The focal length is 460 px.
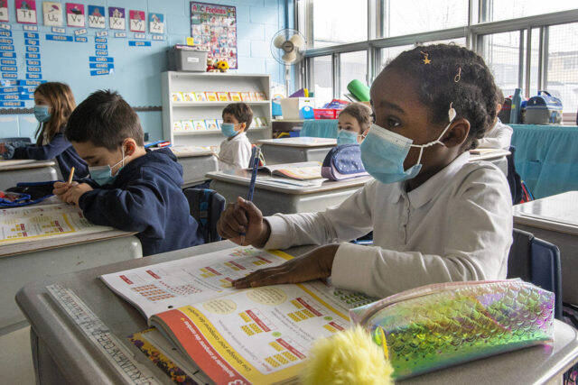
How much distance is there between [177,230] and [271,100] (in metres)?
5.41

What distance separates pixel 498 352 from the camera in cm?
56

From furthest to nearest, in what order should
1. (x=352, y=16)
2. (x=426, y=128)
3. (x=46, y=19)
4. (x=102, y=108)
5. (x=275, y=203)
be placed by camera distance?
(x=352, y=16)
(x=46, y=19)
(x=275, y=203)
(x=102, y=108)
(x=426, y=128)

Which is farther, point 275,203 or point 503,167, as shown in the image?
point 503,167

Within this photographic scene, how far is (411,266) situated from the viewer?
740 mm

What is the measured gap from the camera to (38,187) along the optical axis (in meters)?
2.02

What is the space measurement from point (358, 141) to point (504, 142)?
1.09 metres

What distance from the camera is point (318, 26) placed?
7.00 m

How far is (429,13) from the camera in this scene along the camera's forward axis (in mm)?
5395

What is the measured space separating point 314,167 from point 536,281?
1750 millimetres

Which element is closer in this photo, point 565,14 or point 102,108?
point 102,108

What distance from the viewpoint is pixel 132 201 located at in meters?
1.42

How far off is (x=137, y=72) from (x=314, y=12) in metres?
2.88

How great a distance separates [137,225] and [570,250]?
4.34ft

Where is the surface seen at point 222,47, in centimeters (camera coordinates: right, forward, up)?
(-95, 658, 209)

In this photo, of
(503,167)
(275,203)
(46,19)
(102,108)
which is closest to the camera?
(102,108)

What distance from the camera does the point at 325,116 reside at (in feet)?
19.2

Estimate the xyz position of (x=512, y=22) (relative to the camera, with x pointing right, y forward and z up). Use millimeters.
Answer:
(2200, 4504, 1671)

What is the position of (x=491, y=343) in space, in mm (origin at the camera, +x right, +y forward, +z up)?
(239, 539, -179)

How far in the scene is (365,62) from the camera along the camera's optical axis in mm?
6383

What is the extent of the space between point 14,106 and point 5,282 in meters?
4.63

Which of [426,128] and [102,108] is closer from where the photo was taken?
[426,128]

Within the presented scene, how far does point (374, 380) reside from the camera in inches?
15.3
